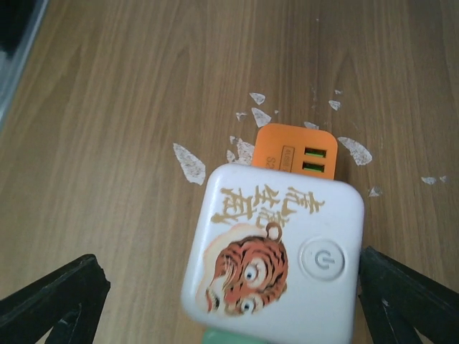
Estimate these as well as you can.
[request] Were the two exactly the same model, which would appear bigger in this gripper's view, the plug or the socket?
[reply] the socket
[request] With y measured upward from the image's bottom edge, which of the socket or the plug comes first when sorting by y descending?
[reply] the plug
